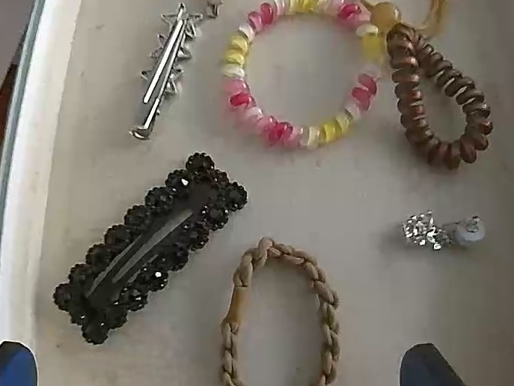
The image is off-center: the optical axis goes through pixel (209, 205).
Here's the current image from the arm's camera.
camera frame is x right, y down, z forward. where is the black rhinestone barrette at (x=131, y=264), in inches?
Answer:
(-1.2, 0.7, 6.5)
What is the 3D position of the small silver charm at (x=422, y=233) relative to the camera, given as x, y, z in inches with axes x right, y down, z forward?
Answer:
(3.1, 0.3, 6.4)
